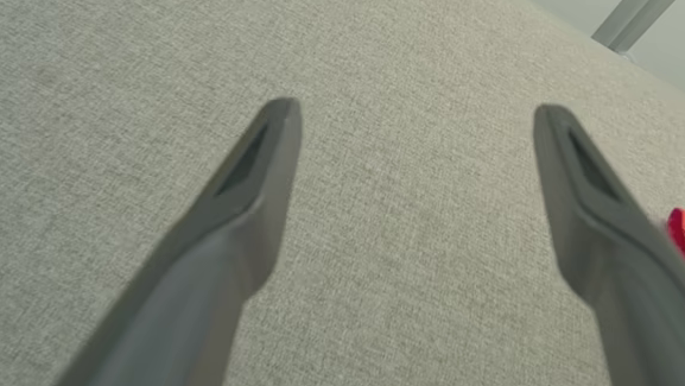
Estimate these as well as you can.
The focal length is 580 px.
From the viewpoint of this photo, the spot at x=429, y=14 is 35 cm away.
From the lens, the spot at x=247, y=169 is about 9 cm away.
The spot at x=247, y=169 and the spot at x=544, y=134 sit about 5 cm from each other.
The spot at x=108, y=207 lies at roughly 20 cm from the camera.
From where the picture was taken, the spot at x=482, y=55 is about 35 cm away.
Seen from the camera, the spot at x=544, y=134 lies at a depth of 10 cm.
